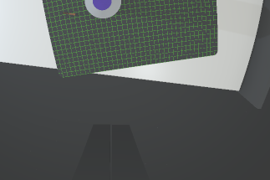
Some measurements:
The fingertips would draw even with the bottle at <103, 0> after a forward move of 10.4 in.
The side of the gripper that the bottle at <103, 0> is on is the left.
